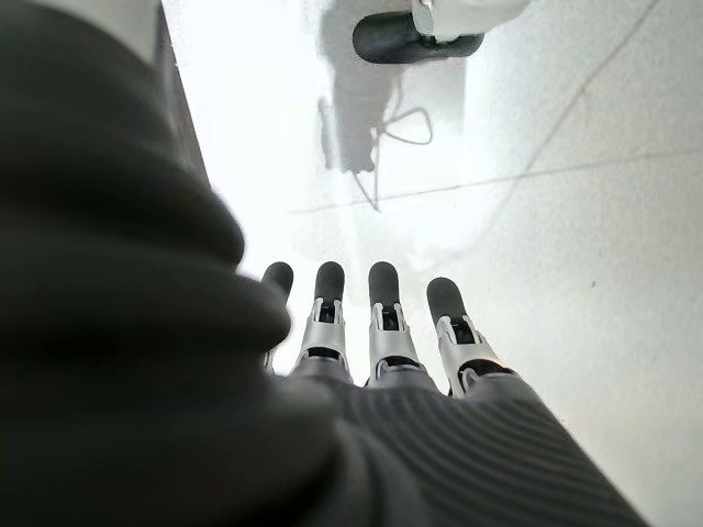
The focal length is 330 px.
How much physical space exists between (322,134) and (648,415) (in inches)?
28.76

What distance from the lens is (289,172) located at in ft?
1.817

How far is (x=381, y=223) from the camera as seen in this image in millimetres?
547

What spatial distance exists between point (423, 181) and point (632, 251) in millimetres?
314

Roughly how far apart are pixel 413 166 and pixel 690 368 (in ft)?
1.808

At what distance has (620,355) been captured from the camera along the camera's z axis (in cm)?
52.4

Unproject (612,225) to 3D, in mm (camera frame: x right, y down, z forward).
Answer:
(410, -59, 463)

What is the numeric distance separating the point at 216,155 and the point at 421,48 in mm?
354

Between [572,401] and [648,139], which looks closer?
[648,139]

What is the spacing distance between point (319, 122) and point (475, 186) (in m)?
0.259

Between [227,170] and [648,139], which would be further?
[227,170]

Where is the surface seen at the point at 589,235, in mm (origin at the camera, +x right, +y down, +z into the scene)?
(385, -46, 475)

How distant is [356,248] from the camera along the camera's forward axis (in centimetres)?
57.5

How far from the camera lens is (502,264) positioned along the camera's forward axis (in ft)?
1.700

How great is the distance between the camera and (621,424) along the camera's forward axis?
0.567m

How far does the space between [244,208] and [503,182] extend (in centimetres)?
42.2

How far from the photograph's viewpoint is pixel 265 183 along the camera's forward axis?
568 millimetres

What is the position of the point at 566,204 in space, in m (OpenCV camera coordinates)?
(0.346, -0.089, 0.468)

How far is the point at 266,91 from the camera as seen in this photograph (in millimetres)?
519

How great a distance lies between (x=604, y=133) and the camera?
0.427 meters
